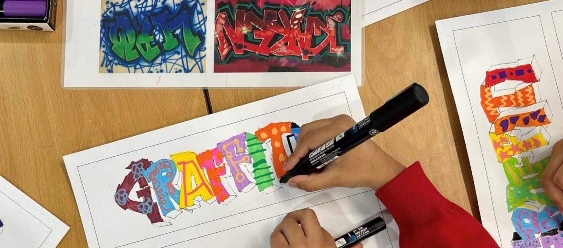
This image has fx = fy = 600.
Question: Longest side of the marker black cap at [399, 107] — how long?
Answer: approx. 5.5 centimeters

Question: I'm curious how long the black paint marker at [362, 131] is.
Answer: approx. 15.2 centimeters

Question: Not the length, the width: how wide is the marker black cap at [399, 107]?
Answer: approx. 2.0 centimeters

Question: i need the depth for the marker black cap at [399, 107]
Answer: approx. 50.1 centimeters

